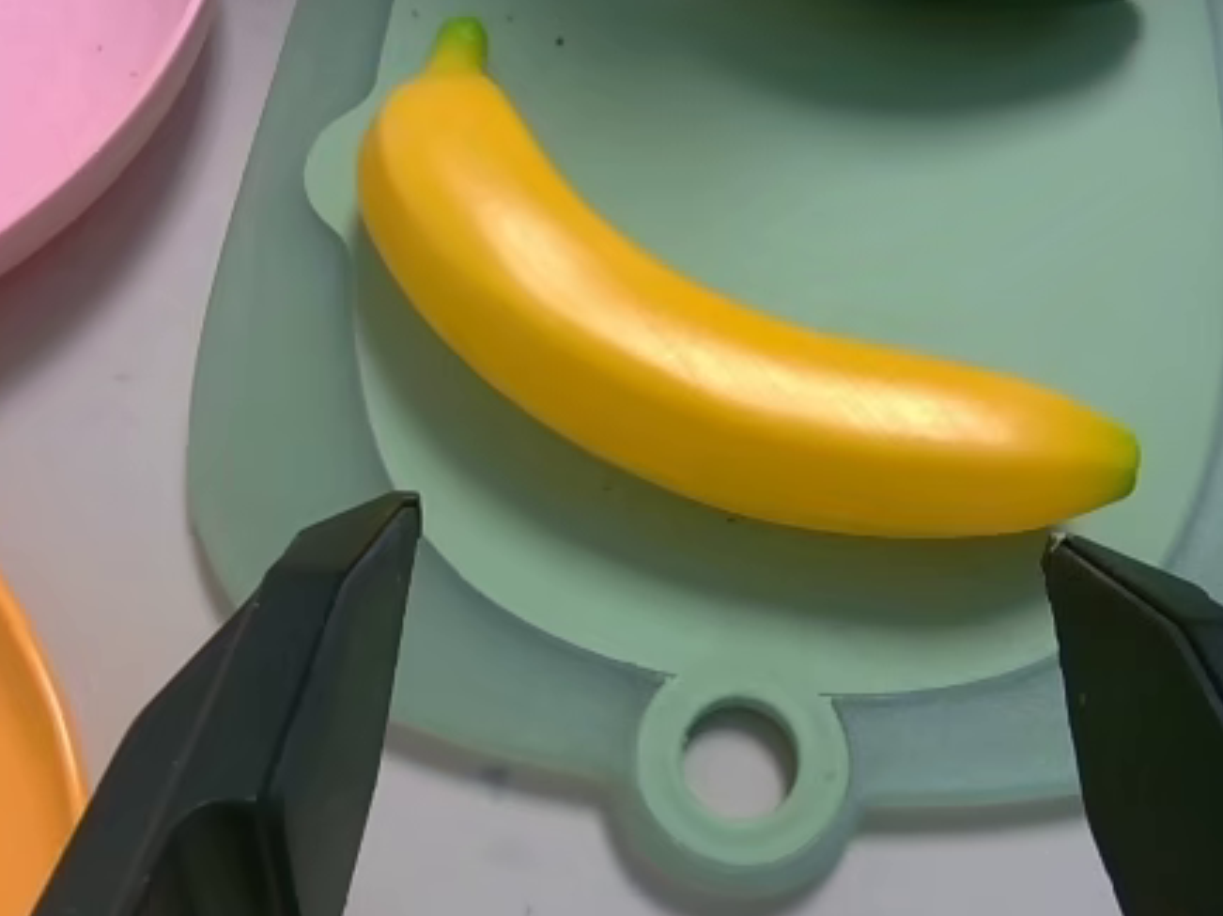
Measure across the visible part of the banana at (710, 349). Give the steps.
True size: about 13.5 cm
Edge pixels: (366, 135), (1007, 534)
Apparent size = sqrt((1007 - 366)^2 + (534 - 135)^2) = 755 px
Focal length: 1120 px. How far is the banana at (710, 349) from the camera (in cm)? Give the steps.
Distance = focal length * true size / apparent size = 1120 * 13.5 / 755 = 20.0 cm
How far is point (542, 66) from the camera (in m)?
0.246
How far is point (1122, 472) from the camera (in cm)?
18.1
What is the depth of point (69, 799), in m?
0.167
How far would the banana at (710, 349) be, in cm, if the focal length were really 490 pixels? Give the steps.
Distance = focal length * true size / apparent size = 490 * 13.5 / 755 = 8.8 cm
